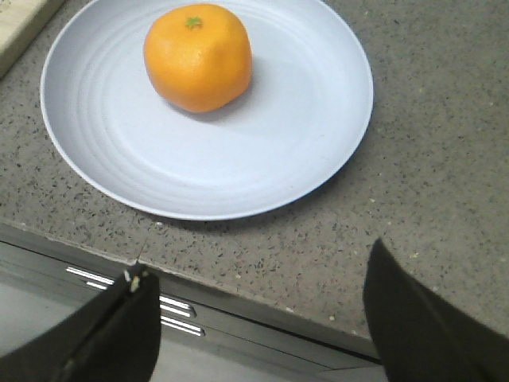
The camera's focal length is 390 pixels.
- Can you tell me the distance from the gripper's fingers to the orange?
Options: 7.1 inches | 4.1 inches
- 7.1 inches
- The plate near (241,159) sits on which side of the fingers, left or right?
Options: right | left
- left
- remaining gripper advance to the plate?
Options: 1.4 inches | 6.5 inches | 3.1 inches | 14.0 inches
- 6.5 inches
